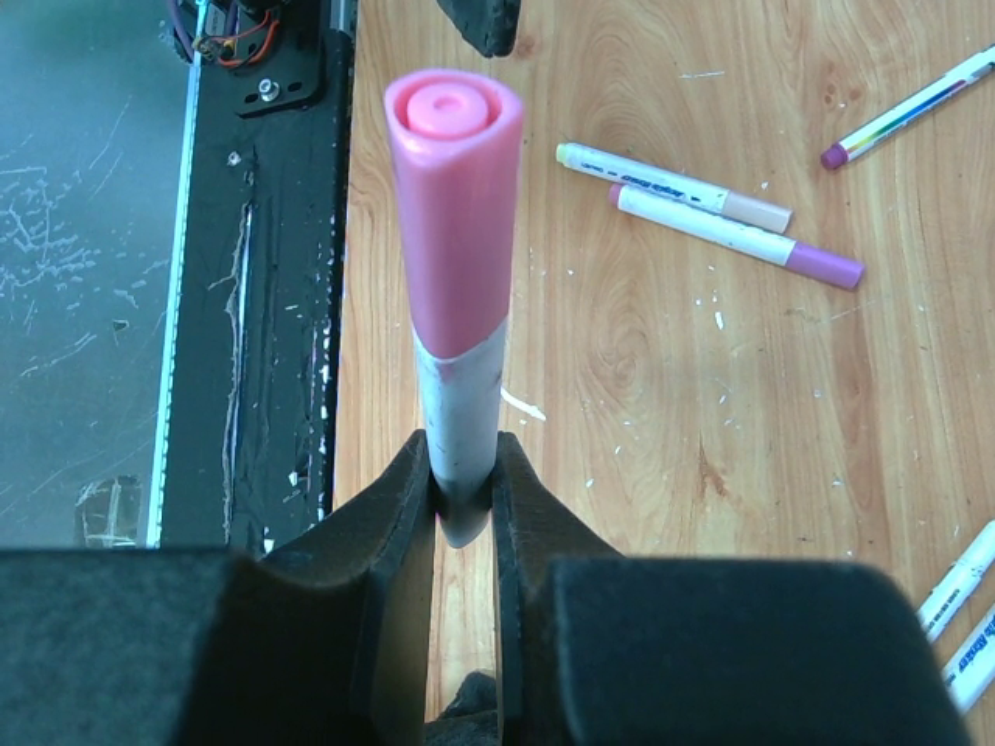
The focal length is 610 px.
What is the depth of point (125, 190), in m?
0.441
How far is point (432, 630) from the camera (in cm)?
30.9
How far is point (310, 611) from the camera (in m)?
0.044
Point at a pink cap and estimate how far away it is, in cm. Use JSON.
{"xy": [454, 123], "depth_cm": 4.8}
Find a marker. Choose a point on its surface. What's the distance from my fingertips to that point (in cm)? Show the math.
Where the fingertips would meet: at (466, 448), depth ≈ 14.9 cm
Marker: at (709, 198), depth ≈ 29.2 cm
Ahead = object depth - fingertip depth = 29.2 - 14.9 = 14.3 cm
Right of the fingertips ≈ 11.1 cm
Down from the fingertips ≈ -10.2 cm
Distance = sqrt(ahead^2 + right^2 + down^2) = sqrt(14.3^2 + 11.1^2 + (-10.2)^2) = 20.8 cm
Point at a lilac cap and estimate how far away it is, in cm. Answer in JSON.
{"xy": [813, 263], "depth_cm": 27.1}
